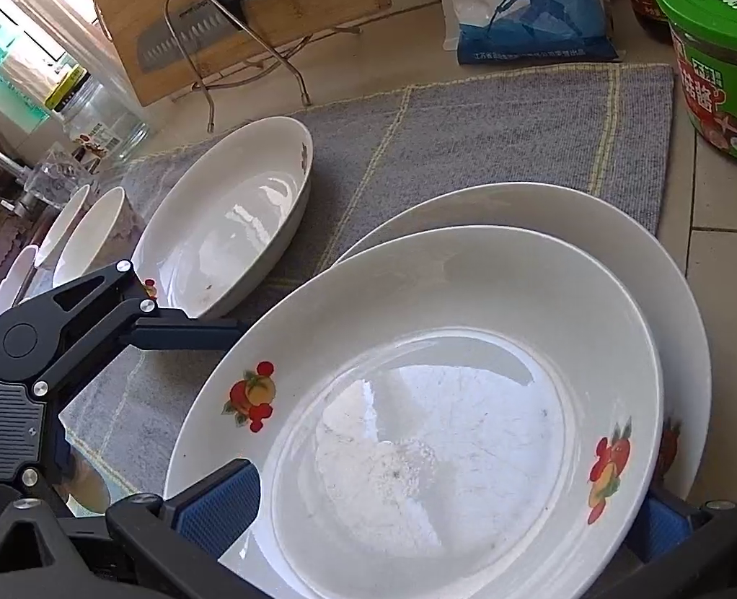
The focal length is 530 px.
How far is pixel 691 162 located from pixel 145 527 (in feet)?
0.791

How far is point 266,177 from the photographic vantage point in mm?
383

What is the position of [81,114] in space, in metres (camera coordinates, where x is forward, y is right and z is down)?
(0.618, -0.389, -0.251)

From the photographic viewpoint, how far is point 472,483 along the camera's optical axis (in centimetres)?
14.8

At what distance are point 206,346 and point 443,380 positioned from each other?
0.104m

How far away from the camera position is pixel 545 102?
0.890 feet

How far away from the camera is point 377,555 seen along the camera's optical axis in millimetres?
149

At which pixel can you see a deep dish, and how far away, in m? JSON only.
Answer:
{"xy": [228, 218], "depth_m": 0.392}

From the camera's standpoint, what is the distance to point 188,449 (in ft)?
0.616

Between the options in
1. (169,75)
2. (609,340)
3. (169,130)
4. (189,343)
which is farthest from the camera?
(169,130)

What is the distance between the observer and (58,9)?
1.644 feet

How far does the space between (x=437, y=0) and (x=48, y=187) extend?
1.763 ft

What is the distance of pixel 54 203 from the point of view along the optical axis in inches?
25.03

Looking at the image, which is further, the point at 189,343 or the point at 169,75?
the point at 169,75

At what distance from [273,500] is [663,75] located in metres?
0.271

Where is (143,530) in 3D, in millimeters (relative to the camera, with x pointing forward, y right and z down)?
(79, -39, 37)

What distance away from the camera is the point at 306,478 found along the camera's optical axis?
7.10 inches

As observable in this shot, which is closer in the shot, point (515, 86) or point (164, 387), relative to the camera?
point (515, 86)
